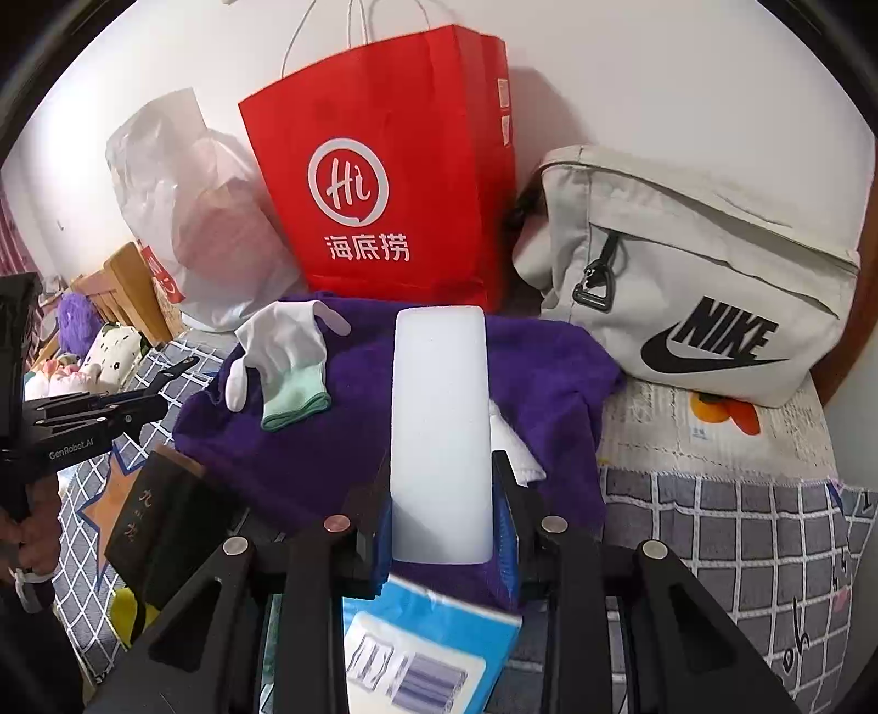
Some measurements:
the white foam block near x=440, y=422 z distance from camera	10.4 centimeters
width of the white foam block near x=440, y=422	3.1 centimeters
